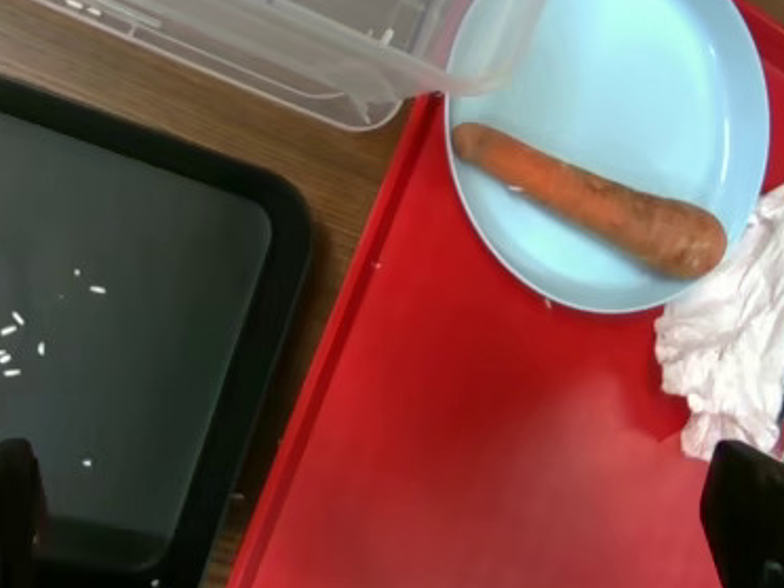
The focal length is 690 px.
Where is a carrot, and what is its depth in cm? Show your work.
Location: (664, 232)
Endpoints: (455, 154), (721, 255)
Apparent span = √((721 − 455)² + (255 − 154)²) = 285 px
True span ≈ 13.6 cm
Depth = focal length × true span ÷ apparent span = 690 × 13.6 ÷ 285 = 32.9 cm
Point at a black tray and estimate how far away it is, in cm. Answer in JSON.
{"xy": [98, 199], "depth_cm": 27.8}
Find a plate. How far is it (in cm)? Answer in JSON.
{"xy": [633, 98], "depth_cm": 35.0}
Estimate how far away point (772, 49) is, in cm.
37.3
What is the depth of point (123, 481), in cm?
28.3
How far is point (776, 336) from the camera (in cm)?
34.0
